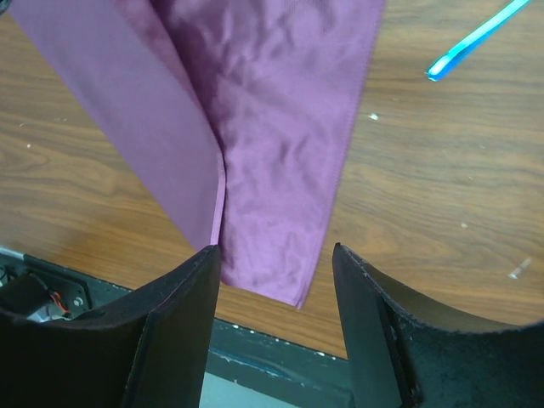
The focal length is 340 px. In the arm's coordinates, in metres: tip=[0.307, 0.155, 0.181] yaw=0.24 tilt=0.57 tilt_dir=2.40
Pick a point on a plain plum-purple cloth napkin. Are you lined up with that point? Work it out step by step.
Plain plum-purple cloth napkin: at (225, 99)
Spot straight below the gripper: (341, 157)
Offset right in the picture ≈ -0.110 m
Offset up in the picture ≈ 0.046 m
Picture right, in the arm's axes = (cos(yaw), sin(yaw)) = (cos(0.24), sin(0.24)) = (0.971, 0.238)
Picture up, in the arm's axes = (-sin(yaw), cos(yaw)) = (-0.238, 0.971)
Move = offset right * picture right + offset up * picture up = -0.110 * (0.971, 0.238) + 0.046 * (-0.238, 0.971) = (-0.118, 0.018) m
Target = tip + move = (0.307, 0.155) + (-0.118, 0.018) = (0.189, 0.173) m
Distance to move = sqrt((-0.118)^2 + 0.018^2) = 0.119 m
Lined up (within 0.02 m)? 0.119 >= 0.02, so no
